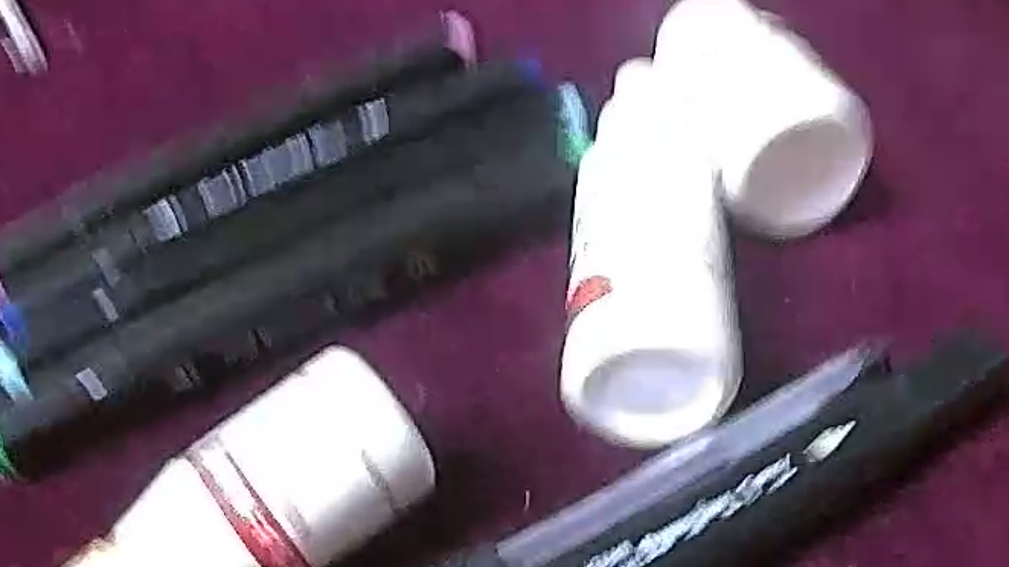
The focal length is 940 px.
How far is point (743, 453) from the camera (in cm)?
14.1
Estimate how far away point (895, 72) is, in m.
0.227
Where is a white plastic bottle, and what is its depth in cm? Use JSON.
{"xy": [653, 336], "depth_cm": 14.4}
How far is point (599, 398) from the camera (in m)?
0.153
